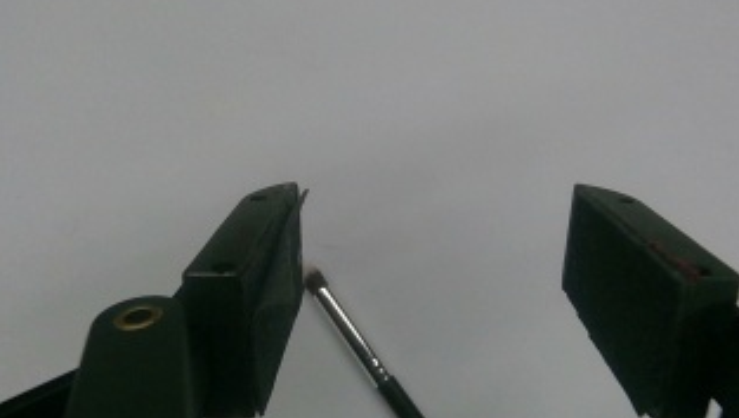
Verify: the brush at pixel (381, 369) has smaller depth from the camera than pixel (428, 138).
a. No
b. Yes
b.
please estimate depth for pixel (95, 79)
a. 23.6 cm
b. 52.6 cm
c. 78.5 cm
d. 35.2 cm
a.
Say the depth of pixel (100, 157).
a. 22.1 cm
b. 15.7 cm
a.
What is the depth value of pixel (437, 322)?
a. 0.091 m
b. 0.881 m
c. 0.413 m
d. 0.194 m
d.
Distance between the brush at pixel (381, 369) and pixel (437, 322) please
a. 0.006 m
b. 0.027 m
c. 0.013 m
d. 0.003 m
b.
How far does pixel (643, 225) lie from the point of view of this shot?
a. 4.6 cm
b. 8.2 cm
b.
